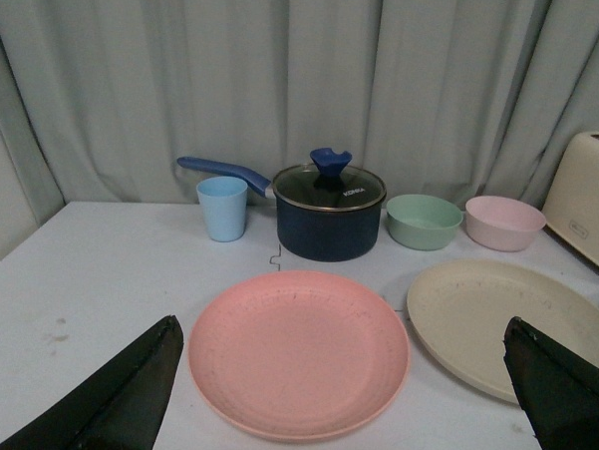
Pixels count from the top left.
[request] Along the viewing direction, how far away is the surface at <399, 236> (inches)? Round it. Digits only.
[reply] 24
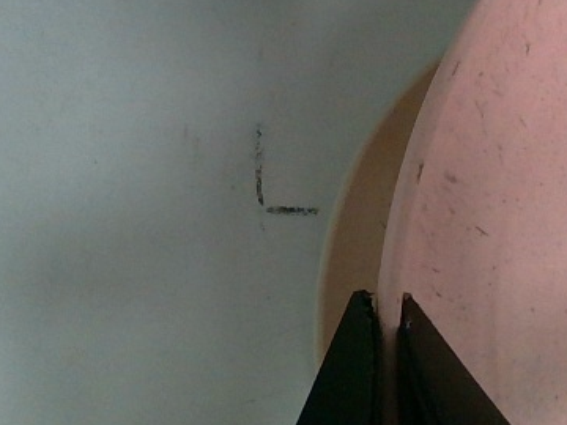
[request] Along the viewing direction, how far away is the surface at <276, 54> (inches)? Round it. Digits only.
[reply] 8
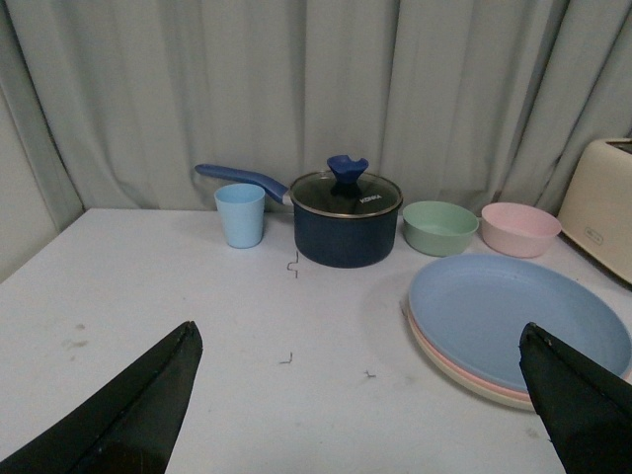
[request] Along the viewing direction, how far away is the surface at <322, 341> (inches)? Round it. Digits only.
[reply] 18
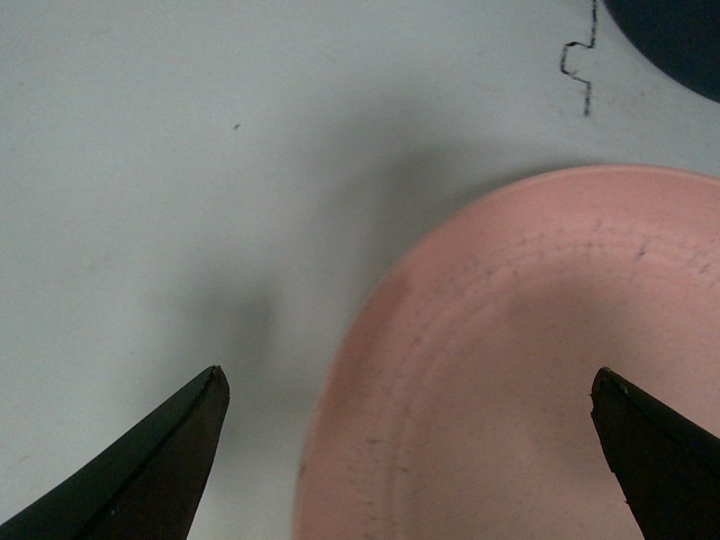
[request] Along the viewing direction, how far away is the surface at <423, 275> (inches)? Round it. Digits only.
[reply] 6
